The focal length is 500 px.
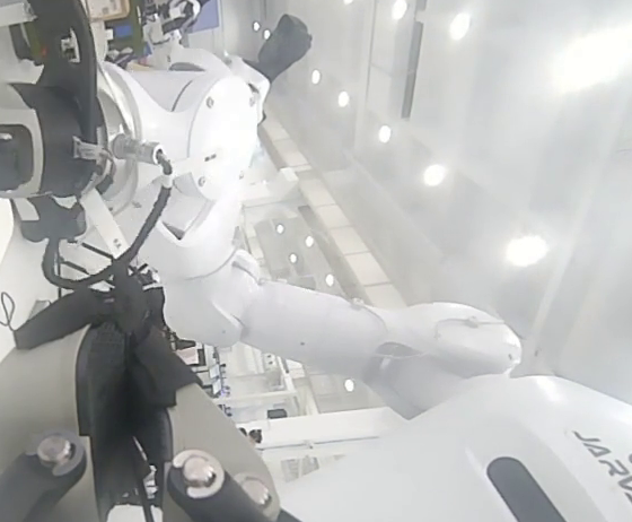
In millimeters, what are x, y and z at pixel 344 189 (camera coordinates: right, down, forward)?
(217, -815, 6827)

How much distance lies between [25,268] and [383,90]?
5.092m

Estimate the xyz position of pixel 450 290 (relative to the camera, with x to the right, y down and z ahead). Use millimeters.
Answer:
(1192, 361, 5756)

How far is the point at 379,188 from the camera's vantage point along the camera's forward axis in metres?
6.567

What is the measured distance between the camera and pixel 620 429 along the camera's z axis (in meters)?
0.436

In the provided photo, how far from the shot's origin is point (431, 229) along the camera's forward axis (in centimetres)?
612.6

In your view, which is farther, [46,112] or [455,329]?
[455,329]

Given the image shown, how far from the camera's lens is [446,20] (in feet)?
19.016

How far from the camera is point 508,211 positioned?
537.0cm

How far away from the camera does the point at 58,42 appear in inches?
9.42

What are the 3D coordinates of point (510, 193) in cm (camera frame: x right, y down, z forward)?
(150.8, -50.1, 534.9)

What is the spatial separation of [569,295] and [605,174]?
92.8 cm

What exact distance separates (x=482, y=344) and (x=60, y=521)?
1.829 feet

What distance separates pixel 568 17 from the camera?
192.03 inches

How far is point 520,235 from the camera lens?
5277 mm

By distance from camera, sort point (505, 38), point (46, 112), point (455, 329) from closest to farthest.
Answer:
point (46, 112)
point (455, 329)
point (505, 38)

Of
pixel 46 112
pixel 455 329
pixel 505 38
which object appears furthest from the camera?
pixel 505 38

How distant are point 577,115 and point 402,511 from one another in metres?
4.920

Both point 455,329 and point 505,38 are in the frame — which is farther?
point 505,38

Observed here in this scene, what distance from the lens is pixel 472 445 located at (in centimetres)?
44.4

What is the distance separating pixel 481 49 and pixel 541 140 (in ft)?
3.397

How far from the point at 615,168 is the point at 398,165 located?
2162 millimetres
